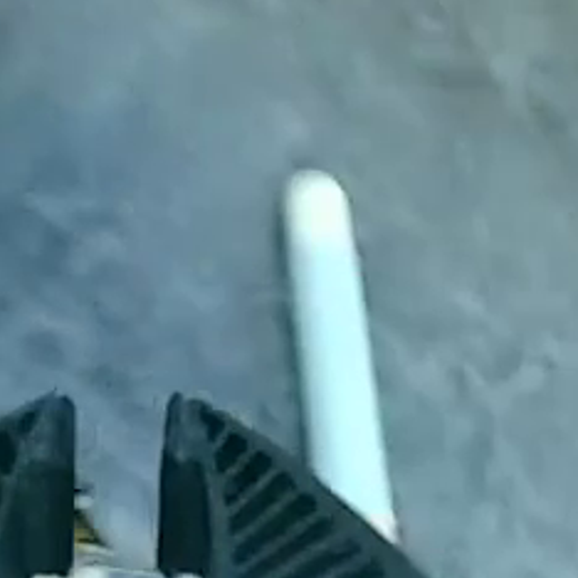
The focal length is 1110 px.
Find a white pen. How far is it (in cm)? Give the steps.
Location: (337, 334)
Opposite edges: (294, 364), (370, 353)
Span in the image = sqrt((370 - 294)^2 + (364 - 353)^2) = 77 px
Real span ≈ 1.4 cm
Distance = focal length * real span / span in the image = 1110 * 1.4 / 77 = 20.2 cm
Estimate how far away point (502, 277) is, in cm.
21.2
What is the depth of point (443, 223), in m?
0.22
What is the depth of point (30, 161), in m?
0.22
